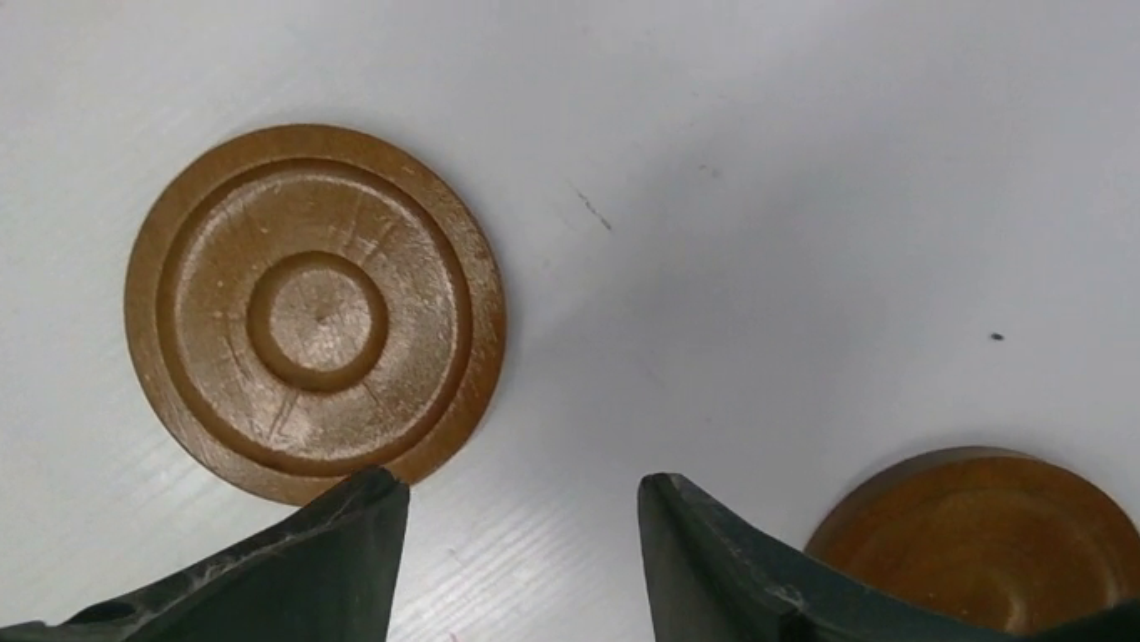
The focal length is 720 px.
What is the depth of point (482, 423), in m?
0.219
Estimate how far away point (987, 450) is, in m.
0.214
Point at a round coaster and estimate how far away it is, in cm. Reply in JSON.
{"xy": [315, 293], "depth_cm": 20.7}
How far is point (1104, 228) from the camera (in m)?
0.207
